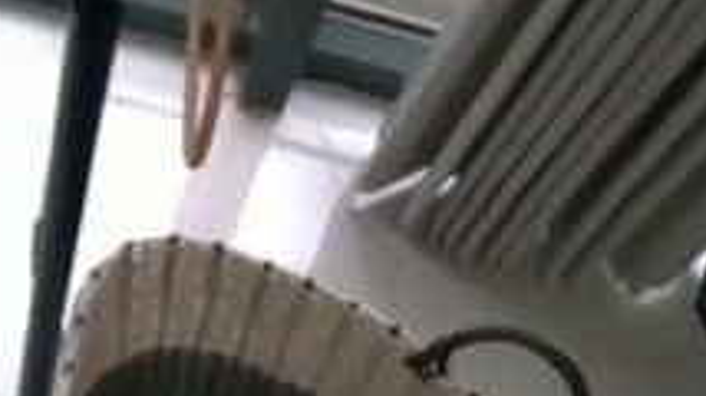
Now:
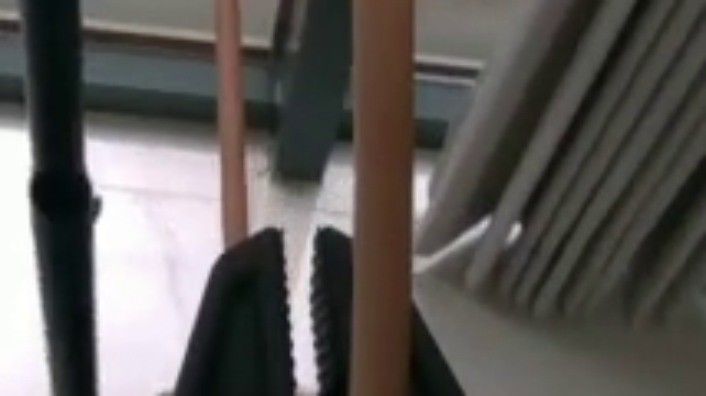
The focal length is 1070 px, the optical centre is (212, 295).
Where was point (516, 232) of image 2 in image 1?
[451, 181]
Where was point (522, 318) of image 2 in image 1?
[446, 261]
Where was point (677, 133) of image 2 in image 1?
[607, 102]
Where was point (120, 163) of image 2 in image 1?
hidden
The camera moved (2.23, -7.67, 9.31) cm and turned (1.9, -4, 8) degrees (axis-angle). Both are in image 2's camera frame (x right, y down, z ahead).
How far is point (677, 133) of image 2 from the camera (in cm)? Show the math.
Same point in image 1: (607, 102)
Lens distortion: small
Corrected for the turn = (607, 102) rotated by (-1.9, 4, -8) degrees = (662, 74)
Shift in y = 74 - 133 = -59 px
Pixels from centre = 74 - 295 = -221 px
Depth = (focal length · move down - pixels from centre · move ahead) / shift = (1070 · (-7.67) - (-221) · 9.31) / (-59) = (-8206.9 - (-2057.51)) / (-59) = -6149.39 / (-59) = 104.2 cm
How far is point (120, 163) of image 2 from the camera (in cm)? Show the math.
Same point in image 1: hidden, so can't triangulate
Depth ≈ 132.1 cm
